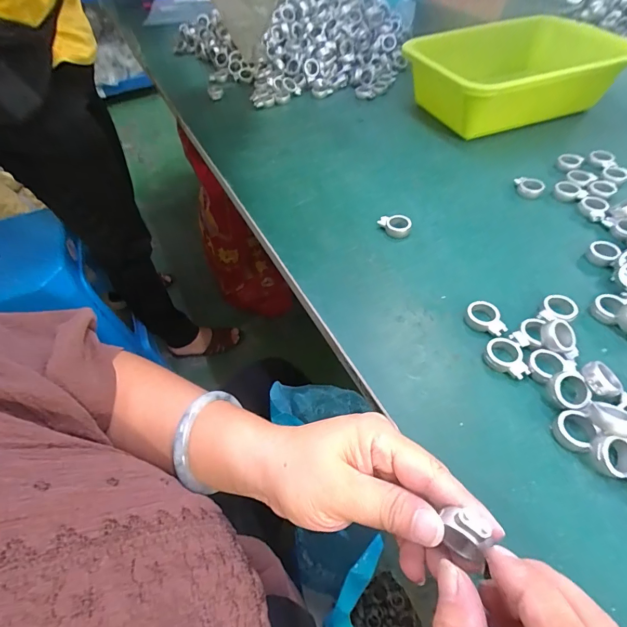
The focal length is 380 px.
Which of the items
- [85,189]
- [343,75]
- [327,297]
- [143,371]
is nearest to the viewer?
[143,371]

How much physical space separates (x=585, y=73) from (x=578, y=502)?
49.2 centimetres

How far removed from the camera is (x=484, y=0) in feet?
2.186

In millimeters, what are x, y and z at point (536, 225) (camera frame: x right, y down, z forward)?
(239, -94, 403)

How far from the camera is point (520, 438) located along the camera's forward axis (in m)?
0.255

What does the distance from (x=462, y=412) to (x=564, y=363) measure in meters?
0.088

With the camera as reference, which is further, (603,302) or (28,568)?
(603,302)

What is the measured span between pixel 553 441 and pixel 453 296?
136mm

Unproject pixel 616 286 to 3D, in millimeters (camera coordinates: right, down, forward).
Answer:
(265, -24, 330)

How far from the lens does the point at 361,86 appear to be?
62.2 cm

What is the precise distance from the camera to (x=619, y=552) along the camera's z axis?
0.693 ft

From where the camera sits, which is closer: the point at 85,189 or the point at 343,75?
the point at 343,75

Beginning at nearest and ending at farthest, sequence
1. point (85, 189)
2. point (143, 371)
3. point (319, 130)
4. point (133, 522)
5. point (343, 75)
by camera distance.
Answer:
1. point (133, 522)
2. point (143, 371)
3. point (319, 130)
4. point (343, 75)
5. point (85, 189)

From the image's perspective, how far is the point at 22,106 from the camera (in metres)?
0.564

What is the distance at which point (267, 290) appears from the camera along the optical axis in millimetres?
1208

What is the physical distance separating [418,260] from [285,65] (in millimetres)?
487

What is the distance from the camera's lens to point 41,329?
0.298 meters

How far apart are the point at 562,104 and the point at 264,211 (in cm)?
42.1

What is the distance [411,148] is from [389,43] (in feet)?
1.022

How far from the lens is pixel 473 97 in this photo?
0.437 meters

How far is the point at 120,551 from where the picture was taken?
0.543 ft

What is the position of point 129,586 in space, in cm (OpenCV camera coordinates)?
(-7.7, 11.4, 15.7)

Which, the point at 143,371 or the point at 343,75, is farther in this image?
the point at 343,75
